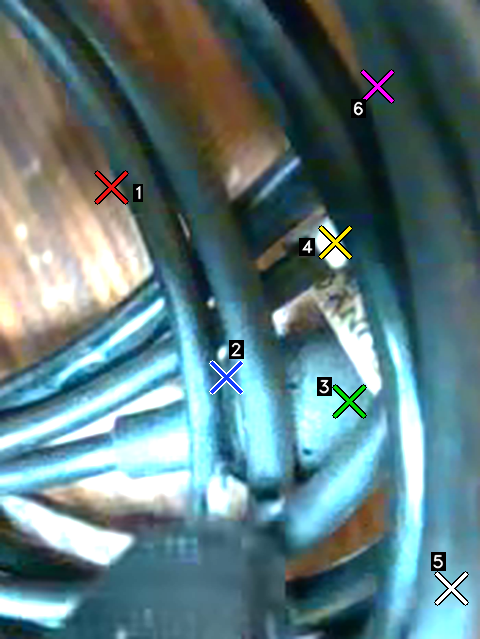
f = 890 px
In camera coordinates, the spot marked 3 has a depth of 3.5 inches.
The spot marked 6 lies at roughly 2.7 inches from the camera.
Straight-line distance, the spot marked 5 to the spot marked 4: 1.3 inches.
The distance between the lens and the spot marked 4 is 3.3 inches.
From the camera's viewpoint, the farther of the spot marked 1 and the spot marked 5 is the spot marked 1.
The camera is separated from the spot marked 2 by 3.5 inches.
